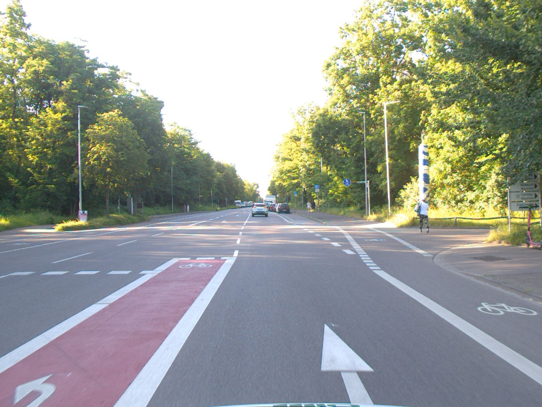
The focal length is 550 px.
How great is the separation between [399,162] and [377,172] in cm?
501

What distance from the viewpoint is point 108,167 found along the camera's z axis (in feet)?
143

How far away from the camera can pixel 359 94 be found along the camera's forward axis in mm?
51013

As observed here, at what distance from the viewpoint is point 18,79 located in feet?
182

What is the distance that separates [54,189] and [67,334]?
48.7 metres

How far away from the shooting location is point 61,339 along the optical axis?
6.21 meters

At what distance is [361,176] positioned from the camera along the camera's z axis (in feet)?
163

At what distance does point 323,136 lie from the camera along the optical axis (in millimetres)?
52264

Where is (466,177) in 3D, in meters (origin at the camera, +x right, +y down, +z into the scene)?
(12.37, -1.54, 34.31)

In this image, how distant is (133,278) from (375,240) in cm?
1204

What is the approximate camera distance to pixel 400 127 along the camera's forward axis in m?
42.6

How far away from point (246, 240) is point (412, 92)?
28.0 meters

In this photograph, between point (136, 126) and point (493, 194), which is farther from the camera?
point (136, 126)

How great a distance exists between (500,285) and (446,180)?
85.6 feet

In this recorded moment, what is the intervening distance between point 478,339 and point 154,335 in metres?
3.71

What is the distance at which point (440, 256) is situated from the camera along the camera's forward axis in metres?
15.2

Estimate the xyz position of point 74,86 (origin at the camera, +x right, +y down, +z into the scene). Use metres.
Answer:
(-19.74, -11.15, 55.52)

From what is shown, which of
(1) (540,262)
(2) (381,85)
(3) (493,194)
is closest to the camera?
(1) (540,262)

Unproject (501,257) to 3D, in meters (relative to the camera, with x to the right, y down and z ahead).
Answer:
(5.82, 1.29, 13.64)

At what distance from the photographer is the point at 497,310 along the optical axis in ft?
25.2

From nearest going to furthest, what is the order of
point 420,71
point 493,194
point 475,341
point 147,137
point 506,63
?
1. point 475,341
2. point 506,63
3. point 420,71
4. point 493,194
5. point 147,137

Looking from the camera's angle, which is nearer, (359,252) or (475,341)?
(475,341)

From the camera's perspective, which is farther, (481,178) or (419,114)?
(419,114)
